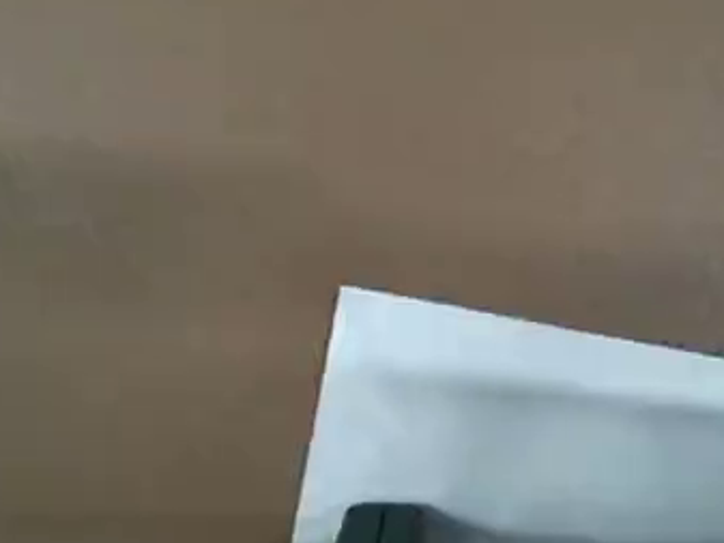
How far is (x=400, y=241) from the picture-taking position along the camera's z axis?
0.509ft

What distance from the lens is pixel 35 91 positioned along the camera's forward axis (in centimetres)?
15.5

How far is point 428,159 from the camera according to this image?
15.4cm

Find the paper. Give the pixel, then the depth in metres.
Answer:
[707, 483], 0.154 metres

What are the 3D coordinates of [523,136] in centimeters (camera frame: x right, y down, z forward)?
(3.0, -2.5, 15.4)

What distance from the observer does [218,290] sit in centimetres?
15.6

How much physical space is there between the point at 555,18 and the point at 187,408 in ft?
0.327

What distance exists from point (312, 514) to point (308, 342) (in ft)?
0.106

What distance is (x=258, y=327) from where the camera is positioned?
15.7 centimetres

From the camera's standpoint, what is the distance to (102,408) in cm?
15.8

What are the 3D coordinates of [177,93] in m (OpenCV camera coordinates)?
(-0.033, -0.032, 0.154)

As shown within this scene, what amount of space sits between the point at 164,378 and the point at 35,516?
3.6 centimetres

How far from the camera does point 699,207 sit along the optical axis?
0.504 feet

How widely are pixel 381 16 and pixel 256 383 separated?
0.234 ft

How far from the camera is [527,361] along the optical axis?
0.154 m
